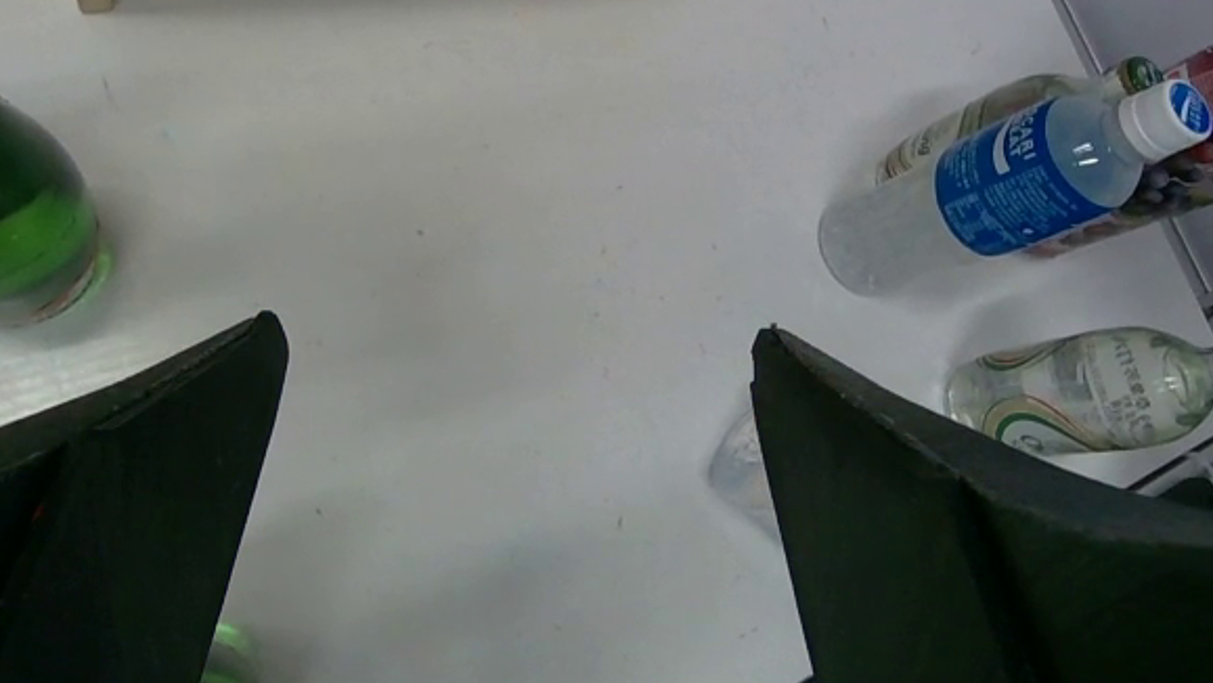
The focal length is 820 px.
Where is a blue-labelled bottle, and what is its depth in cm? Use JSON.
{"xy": [1061, 164], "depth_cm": 37.6}
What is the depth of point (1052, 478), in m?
0.082
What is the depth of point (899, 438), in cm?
9.2
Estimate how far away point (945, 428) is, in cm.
9.7
